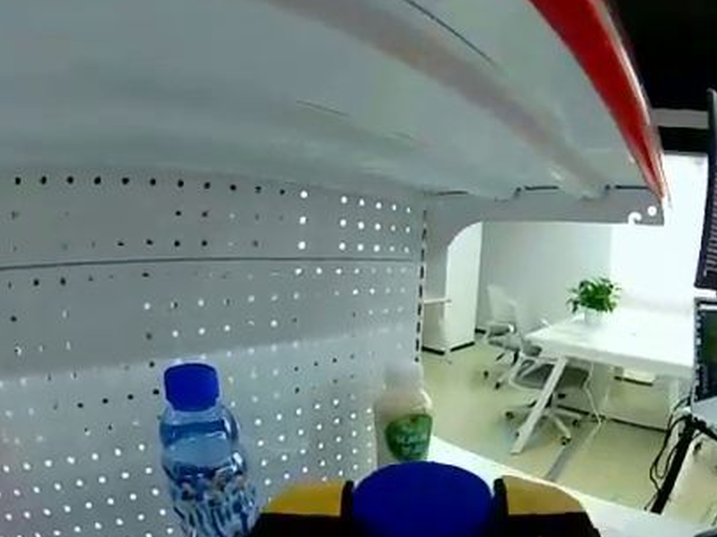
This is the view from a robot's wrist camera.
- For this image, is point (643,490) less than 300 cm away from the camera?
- Yes.
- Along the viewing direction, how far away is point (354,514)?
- 8.0 cm.
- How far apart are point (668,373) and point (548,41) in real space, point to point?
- 198.5 cm.
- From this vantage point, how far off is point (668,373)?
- 131.4 cm.
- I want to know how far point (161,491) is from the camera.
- 26.5 cm.
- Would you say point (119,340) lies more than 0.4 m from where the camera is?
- No.
